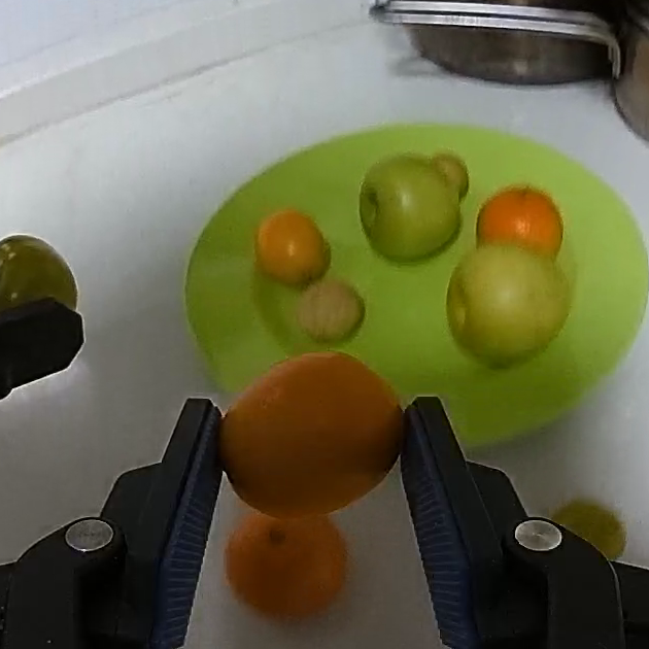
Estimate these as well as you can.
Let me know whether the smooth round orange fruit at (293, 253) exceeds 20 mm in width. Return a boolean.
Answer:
True
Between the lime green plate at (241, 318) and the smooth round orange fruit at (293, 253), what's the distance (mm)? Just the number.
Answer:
39
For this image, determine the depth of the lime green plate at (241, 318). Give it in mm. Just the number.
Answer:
289
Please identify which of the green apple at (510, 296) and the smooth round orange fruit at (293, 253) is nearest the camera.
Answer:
green apple
